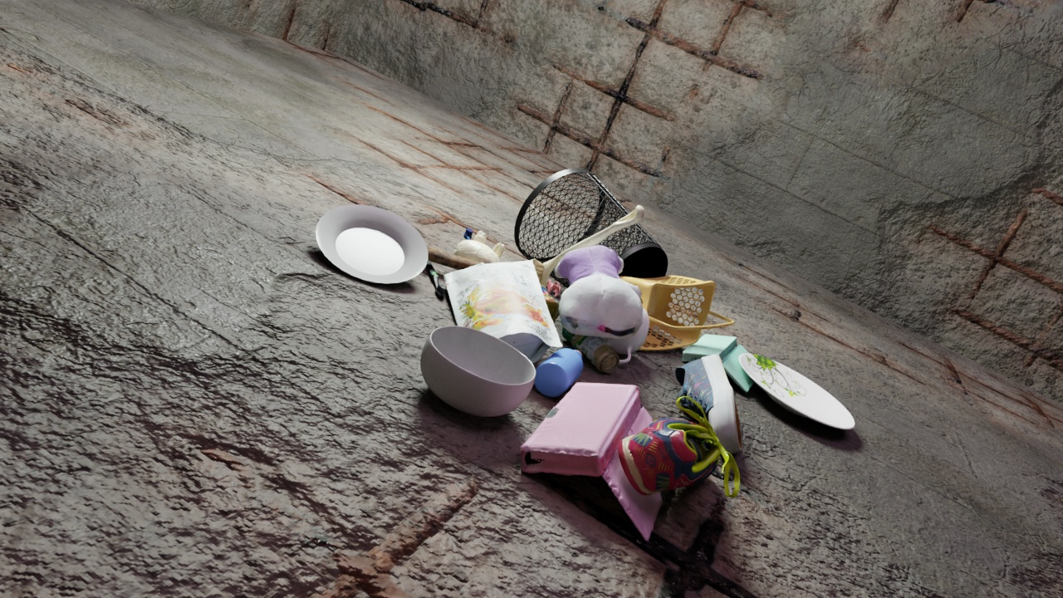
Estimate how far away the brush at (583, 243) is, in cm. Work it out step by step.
Edges: (536, 272), (643, 215)
True span parallel to the image plane ≈ 20.7 cm
Span in the image = √((643 − 536)² + (272 − 215)²) = 121 px
Focal length ≈ 760 px
Depth = focal length × true span / span in the image = 760 × 20.7 / 121 = 130.0 cm
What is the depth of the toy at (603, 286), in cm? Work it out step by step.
Edges: (599, 244), (599, 336)
True span parallel to the image plane ≈ 14.5 cm
Span in the image = 336 − 244 = 92 px
Depth = focal length × true span / span in the image = 760 × 14.5 / 92 = 119.8 cm
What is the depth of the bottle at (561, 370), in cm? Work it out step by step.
Edges: (578, 351), (540, 393)
True span parallel to the image plane ≈ 7.9 cm
Span in the image = √((578 − 540)² + (393 − 351)²) = 57 px
Depth = focal length × true span / span in the image = 760 × 7.9 / 57 = 105.3 cm
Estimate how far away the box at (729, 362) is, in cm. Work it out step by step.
Edges: (683, 349), (752, 384)
True span parallel to the image plane ≈ 14.4 cm
Span in the image = √((752 − 683)² + (384 − 349)²) = 77 px
Depth = focal length × true span / span in the image = 760 × 14.4 / 77 = 142.1 cm
